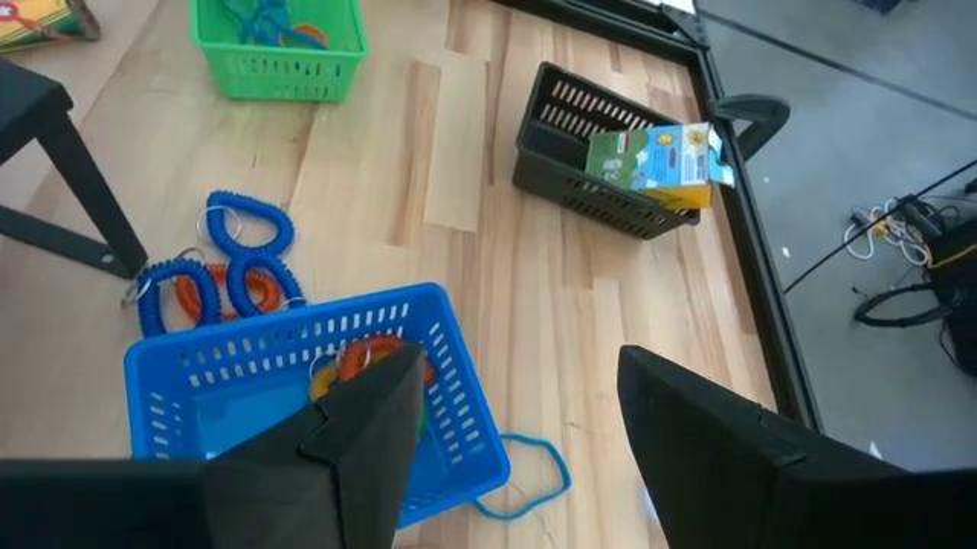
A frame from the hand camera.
Q: What is the depth gap between the gripper fingertips and the yellow-green crayon box @ (x=660, y=162), along the approach direction only?
A: Approximately 0.299 m.
Q: How far from the tips of my gripper is the green box @ (x=260, y=70)?
A: Approximately 0.334 m.
Q: Up-down offset from the TCP line to the yellow-green crayon box @ (x=660, y=162), per the wrist camera?
A: Up by 0.004 m.
Q: Lateral shift needed to align the end effector with the yellow-green crayon box @ (x=660, y=162)?
A: Right by 0.126 m.
